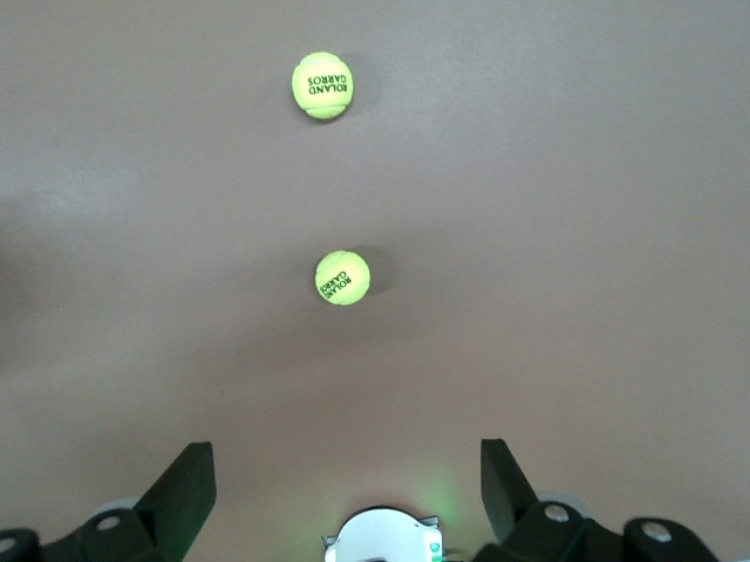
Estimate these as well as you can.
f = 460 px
Prompt: you're the gripper. is the tennis ball at (321, 79) less than 20 centimetres from your fingertips? Yes or no?
Response: no

